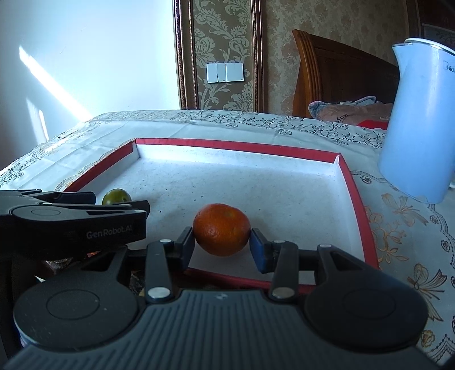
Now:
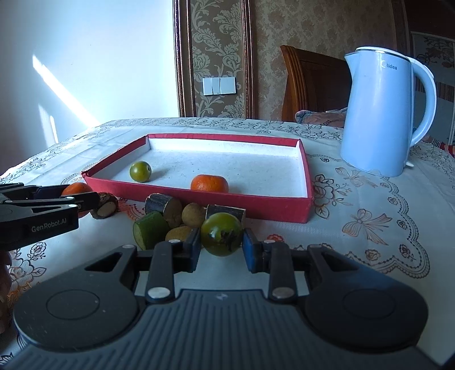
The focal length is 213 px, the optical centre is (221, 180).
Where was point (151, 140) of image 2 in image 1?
[139, 146]
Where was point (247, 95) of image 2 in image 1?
[256, 83]
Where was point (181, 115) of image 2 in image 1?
[182, 107]
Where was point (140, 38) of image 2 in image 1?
[135, 21]
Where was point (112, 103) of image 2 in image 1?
[106, 94]
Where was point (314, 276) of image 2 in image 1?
on the gripper
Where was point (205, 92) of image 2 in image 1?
[209, 80]
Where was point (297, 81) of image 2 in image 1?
[310, 69]
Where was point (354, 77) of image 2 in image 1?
[404, 76]
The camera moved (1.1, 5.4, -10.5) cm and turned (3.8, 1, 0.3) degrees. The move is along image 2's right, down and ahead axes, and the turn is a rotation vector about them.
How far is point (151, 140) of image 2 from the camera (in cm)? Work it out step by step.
In image 1: (139, 146)
Lens distortion: too large to triangulate
Depth ≈ 43.7 cm
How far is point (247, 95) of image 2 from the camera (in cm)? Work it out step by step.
In image 1: (256, 83)
Lens distortion: too large to triangulate
Depth ≈ 109.3 cm
